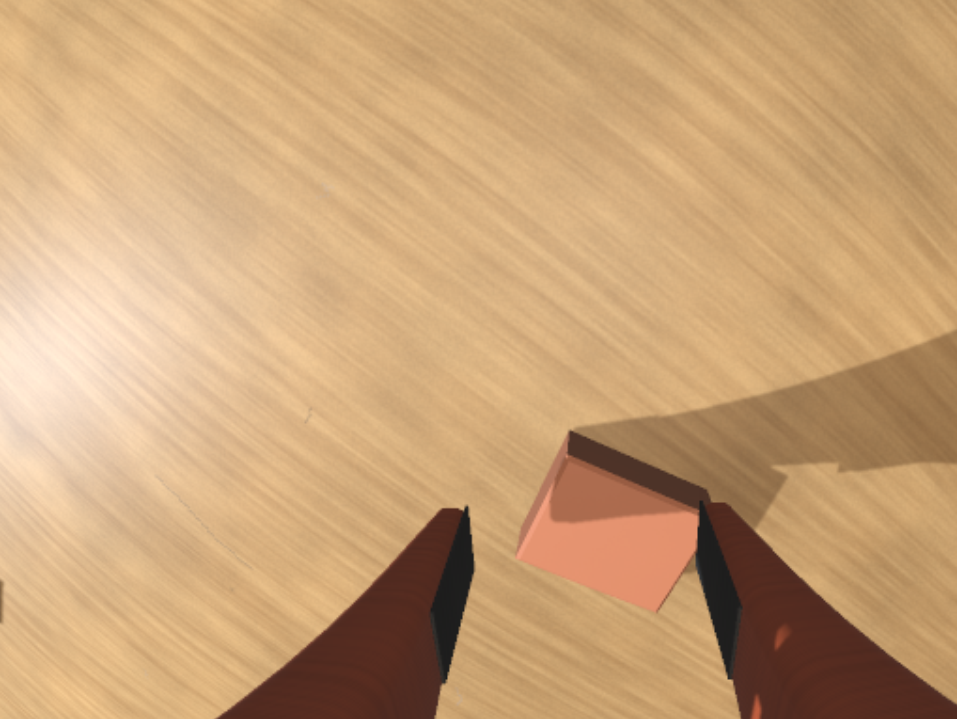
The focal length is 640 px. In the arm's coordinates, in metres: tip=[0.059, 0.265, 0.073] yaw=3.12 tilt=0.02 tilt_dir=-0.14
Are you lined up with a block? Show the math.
Block: pixel (611, 524)
Where the gripper would land: (585, 503)
Offset right in the picture: about 0.006 m
Offset up in the picture: about -0.006 m
Picture right, in the arm's axes = (cos(yaw), sin(yaw)) = (cos(3.12), sin(3.12)) = (-1.000, 0.022)
Picture up, in the arm's axes = (-sin(yaw), cos(yaw)) = (-0.022, -1.000)
Move = offset right * picture right + offset up * picture up = 0.006 * (-1.000, 0.022) + (-0.006) * (-0.022, -1.000) = (-0.006, 0.006) m
Goal = tip + move = (0.059, 0.265) + (-0.006, 0.006) = (0.053, 0.271) m
Length of the move = sqrt((-0.006)^2 + 0.006^2) = 0.008 m
Lined up (within 0.02 m)? 0.008 < 0.02, so yes
